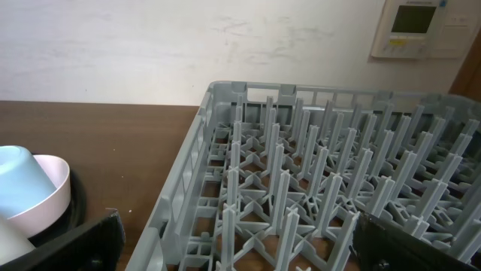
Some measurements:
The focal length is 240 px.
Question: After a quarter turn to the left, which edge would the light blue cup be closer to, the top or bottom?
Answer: bottom

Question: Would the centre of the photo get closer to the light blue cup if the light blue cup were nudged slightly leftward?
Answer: no

